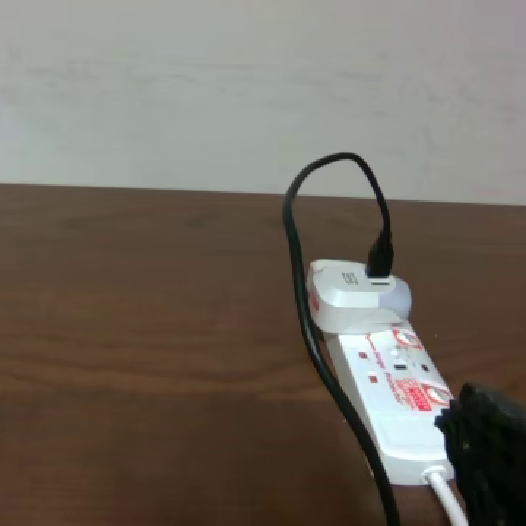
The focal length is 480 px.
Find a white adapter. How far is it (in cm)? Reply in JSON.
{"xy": [390, 380], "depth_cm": 30.3}
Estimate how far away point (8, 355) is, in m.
0.343
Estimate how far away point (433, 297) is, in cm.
42.3
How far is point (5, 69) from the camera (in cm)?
54.4
